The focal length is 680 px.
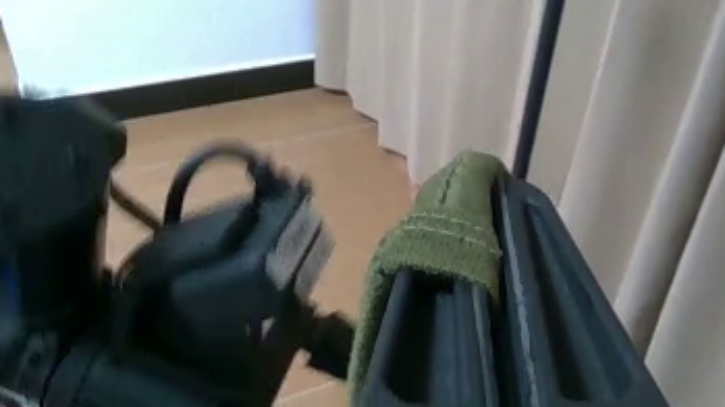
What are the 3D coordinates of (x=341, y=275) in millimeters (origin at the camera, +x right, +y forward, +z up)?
(-40, 1388, -147)

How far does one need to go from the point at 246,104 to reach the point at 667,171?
52.23 inches

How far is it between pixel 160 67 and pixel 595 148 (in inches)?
55.63

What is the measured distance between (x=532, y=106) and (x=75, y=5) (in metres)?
1.32

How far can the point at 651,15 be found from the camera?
2.559 ft

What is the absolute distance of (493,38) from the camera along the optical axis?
1.13m

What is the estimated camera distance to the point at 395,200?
1555 mm

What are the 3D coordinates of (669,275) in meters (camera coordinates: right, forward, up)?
(0.445, 0.934, -0.104)

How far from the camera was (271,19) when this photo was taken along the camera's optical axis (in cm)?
201.1

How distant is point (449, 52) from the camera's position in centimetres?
119.2

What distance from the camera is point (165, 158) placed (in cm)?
176.3

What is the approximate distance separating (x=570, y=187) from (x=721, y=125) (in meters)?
0.25

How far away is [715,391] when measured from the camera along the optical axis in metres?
0.90

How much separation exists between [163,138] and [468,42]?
987 mm

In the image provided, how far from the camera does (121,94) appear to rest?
192.7 cm

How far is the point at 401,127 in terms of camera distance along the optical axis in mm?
1505

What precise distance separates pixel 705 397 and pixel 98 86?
66.75 inches

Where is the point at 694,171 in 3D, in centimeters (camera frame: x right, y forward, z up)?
(43.6, 84.7, 4.3)
